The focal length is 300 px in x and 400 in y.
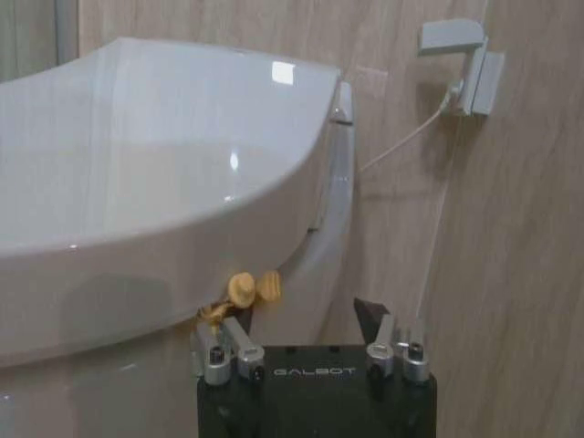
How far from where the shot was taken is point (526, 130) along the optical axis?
1.595 feet

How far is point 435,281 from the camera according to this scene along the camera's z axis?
0.76 meters

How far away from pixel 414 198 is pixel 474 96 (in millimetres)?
211

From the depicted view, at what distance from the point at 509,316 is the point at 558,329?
10.1 cm

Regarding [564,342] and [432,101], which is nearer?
[564,342]

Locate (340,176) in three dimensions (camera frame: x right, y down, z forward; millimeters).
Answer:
(85, -67, 563)

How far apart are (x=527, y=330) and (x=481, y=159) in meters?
0.30

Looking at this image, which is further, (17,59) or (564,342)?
(17,59)

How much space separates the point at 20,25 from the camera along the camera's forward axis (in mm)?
745

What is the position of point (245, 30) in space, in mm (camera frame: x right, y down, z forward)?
(-129, -375, 767)

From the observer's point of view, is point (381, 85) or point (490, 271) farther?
point (381, 85)

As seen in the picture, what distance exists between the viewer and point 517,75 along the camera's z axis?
534 mm

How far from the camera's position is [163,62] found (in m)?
0.42

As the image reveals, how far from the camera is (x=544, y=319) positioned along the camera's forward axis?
0.39 meters

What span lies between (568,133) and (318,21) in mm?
540

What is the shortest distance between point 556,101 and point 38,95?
26.51 inches

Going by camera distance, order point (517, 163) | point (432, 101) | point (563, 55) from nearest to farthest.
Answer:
point (563, 55)
point (517, 163)
point (432, 101)

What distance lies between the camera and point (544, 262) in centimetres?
40.2

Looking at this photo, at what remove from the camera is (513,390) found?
426 mm

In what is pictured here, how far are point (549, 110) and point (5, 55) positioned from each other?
1147 millimetres

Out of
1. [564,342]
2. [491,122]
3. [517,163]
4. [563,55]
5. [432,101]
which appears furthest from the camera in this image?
[432,101]

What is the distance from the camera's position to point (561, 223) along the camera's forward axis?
0.38 metres

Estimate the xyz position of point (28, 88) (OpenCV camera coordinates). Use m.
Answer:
(-0.307, -0.116, 0.339)
